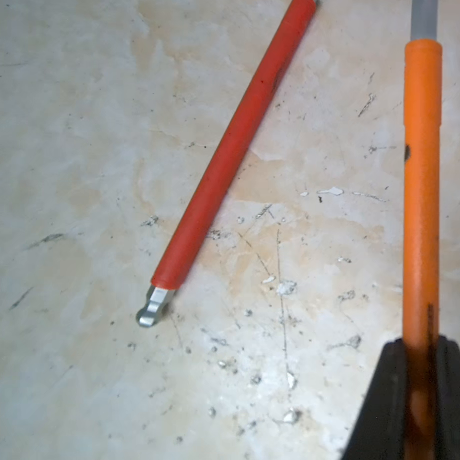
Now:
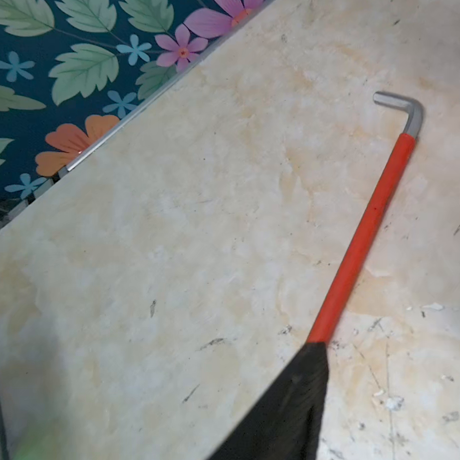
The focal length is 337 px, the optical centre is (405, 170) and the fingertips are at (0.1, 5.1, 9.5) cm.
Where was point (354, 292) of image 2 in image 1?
[237, 177]
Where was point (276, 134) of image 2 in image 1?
out of view
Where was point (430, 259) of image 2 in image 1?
[330, 142]
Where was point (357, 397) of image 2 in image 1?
[243, 285]
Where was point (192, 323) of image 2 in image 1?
[13, 218]
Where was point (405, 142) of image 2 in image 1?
[302, 5]
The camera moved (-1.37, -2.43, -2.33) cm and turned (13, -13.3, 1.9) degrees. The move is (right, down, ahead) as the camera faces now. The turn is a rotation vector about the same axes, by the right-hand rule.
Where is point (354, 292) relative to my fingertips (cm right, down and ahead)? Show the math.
In image 1: (237, 177)
Lens distortion: small, but non-square pixels can throw off triangulation
Estimated depth ≈ 22.5 cm
Right of the camera ≈ -3.4 cm
Down from the camera ≈ 7.6 cm
From the fingertips = (right, down, depth) − fingertips = (-3.4, 7.6, 22.5) − (0.1, 5.1, 9.5) = (-3.5, 2.5, 13.0) cm
Between the fingers? no
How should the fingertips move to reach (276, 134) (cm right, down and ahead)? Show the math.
In image 1: out of view, so can't triangulate
Estimated depth ≈ 30.0 cm
Right of the camera ≈ -11.5 cm
Down from the camera ≈ -3.0 cm
From the fingertips = (right, down, depth) − fingertips = (-11.5, -3.0, 30.0) − (0.1, 5.1, 9.5) = (-11.6, -8.1, 20.5) cm
Between the fingers? no
